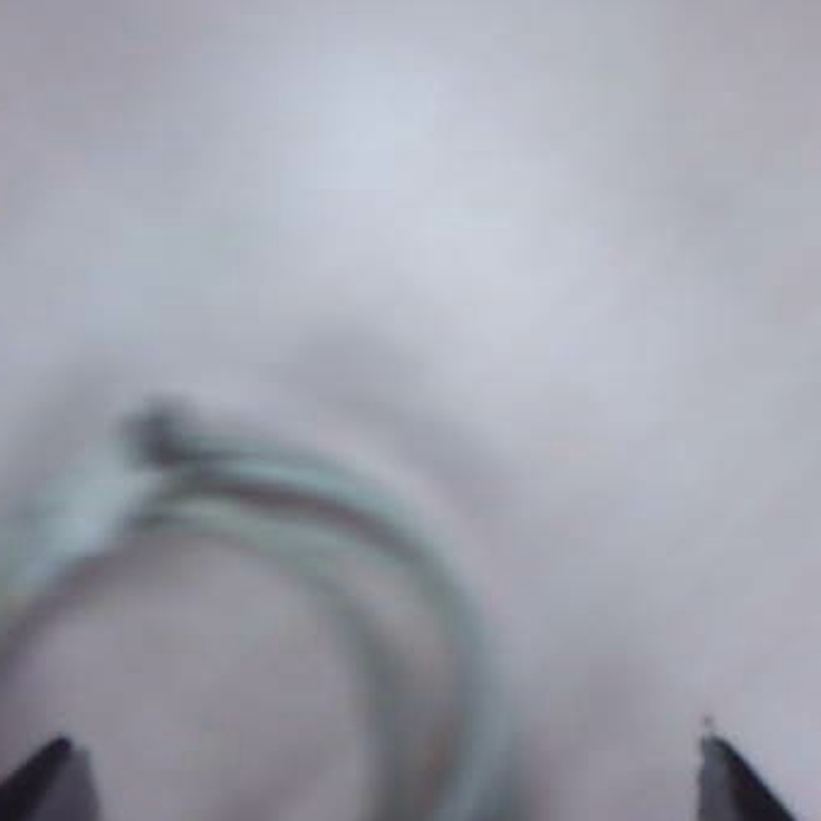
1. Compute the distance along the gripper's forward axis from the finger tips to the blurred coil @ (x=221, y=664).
around 0.040m
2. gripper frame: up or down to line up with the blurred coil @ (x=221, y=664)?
down
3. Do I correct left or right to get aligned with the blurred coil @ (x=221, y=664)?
left
